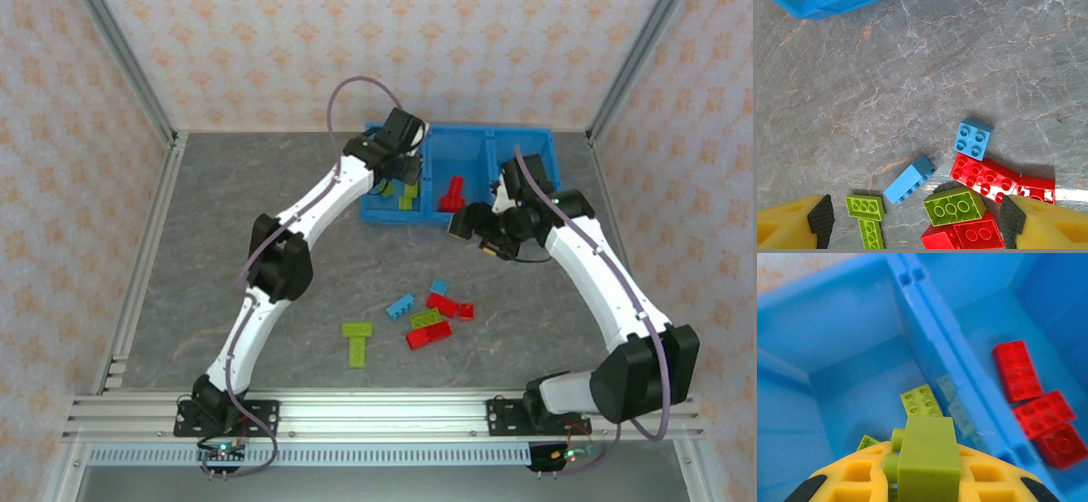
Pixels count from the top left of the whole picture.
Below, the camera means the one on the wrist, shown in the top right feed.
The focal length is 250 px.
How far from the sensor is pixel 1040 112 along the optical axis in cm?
23.7

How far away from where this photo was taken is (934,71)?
10.99 inches

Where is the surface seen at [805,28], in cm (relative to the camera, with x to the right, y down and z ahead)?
(-17.5, -14.3, 36.1)

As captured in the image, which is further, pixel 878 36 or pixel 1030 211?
pixel 878 36

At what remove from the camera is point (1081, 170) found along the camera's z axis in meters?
0.232

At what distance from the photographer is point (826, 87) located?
0.368 m

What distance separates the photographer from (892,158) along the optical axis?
337 millimetres

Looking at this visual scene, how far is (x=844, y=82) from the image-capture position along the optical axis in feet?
1.141

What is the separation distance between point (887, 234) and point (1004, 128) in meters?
0.237

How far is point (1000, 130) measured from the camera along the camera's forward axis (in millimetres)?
259

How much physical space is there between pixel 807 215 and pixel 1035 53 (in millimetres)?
225

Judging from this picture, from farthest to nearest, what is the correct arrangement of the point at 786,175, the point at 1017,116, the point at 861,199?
the point at 786,175
the point at 861,199
the point at 1017,116

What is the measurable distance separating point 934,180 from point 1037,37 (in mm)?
192

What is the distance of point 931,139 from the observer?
0.301 m

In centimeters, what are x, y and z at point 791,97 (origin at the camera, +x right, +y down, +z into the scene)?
(-22.2, -4.6, 41.4)

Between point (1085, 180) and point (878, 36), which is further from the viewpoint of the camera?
point (878, 36)
